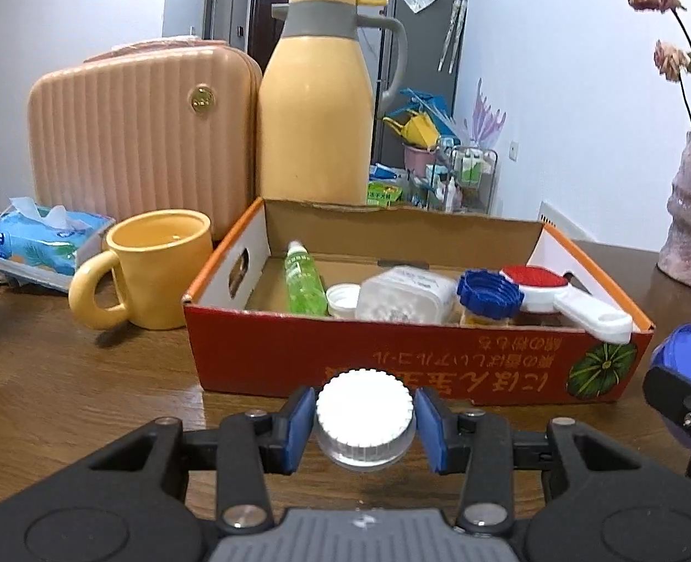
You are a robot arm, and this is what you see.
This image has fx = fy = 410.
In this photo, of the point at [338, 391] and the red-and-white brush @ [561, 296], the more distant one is the red-and-white brush @ [561, 296].
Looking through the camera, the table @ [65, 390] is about 25.0 cm away.
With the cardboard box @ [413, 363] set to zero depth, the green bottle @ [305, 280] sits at 10.6 cm.
